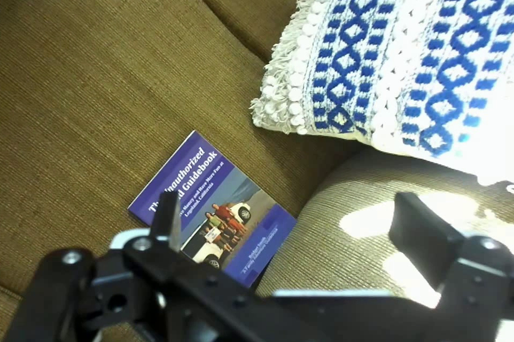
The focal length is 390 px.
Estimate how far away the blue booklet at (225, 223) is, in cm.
62.6
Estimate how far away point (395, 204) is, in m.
0.157
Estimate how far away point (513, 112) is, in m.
0.402
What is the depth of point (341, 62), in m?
0.526
